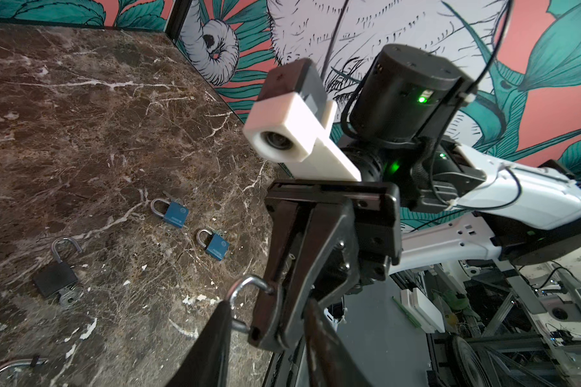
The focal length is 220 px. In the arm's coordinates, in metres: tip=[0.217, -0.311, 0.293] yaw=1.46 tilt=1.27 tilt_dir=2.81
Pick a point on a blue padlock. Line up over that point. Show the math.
Blue padlock: pixel (175, 215)
Spot straight below the gripper: (125, 368)
Gap right in the picture ≈ 0.000 m
Gap up in the picture ≈ 0.195 m
Picture right, in the arm's axes = (cos(yaw), sin(yaw)) = (cos(1.46), sin(1.46)) = (0.111, 0.994)
Picture up, in the arm's axes = (-sin(yaw), cos(yaw)) = (-0.994, 0.111)
Move = gap right * picture right + gap up * picture up = 0.000 * (0.111, 0.994) + 0.195 * (-0.994, 0.111) = (-0.194, 0.022) m
Goal = tip + move = (0.217, -0.311) + (-0.194, 0.022) = (0.023, -0.289) m
Distance to move = sqrt((-0.194)^2 + 0.022^2) = 0.195 m
Lined up to begin with (within 0.02 m)? 0.195 >= 0.02, so no
